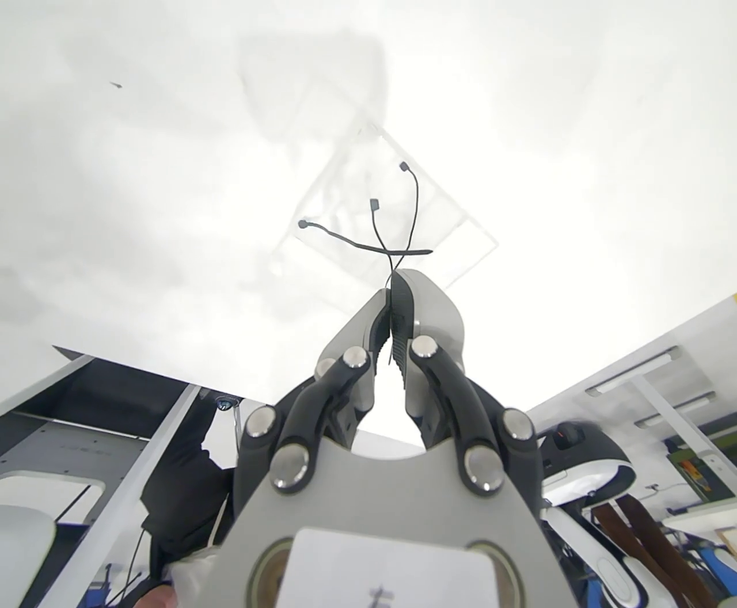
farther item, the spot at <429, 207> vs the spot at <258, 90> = the spot at <429, 207>
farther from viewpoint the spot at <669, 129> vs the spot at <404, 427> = the spot at <404, 427>
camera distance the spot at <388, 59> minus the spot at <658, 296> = -10.2 centimetres
